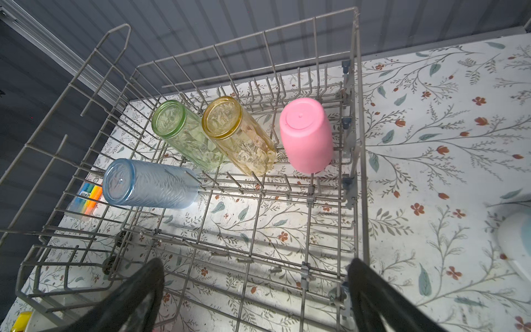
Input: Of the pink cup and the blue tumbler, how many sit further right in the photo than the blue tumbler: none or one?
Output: one
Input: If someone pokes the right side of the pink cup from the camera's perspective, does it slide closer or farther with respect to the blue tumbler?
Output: closer
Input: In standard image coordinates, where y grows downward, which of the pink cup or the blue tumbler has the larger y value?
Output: the blue tumbler
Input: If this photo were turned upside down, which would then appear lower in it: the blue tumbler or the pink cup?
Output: the pink cup
